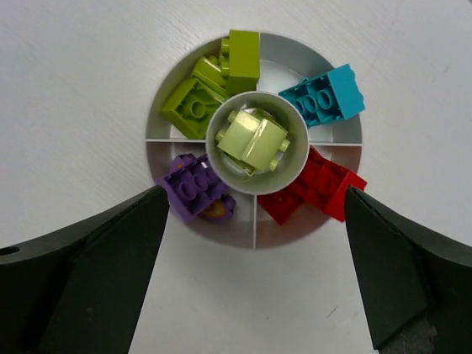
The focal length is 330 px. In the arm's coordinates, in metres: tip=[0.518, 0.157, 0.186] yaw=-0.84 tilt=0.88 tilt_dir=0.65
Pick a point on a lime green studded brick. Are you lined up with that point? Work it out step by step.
Lime green studded brick: at (189, 108)
Spot straight below the gripper: (250, 183)
Gap right in the image ≈ -0.042 m
Gap up in the image ≈ 0.049 m
Image right, in the arm's axes = (cos(yaw), sin(yaw)) = (cos(-0.84), sin(-0.84)) = (0.667, -0.745)
Image up, in the arm's axes = (-sin(yaw), cos(yaw)) = (0.745, 0.667)
Move = gap right × image right + gap up × image up = -0.042 × (0.667, -0.745) + 0.049 × (0.745, 0.667) = (0.008, 0.064) m
Target = tip + move = (0.518, 0.157) + (0.008, 0.064) = (0.526, 0.221) m
Length of the move = √(0.008² + 0.064²) = 0.064 m
Lined up (within 0.02 m)? 0.064 ≥ 0.02, so no
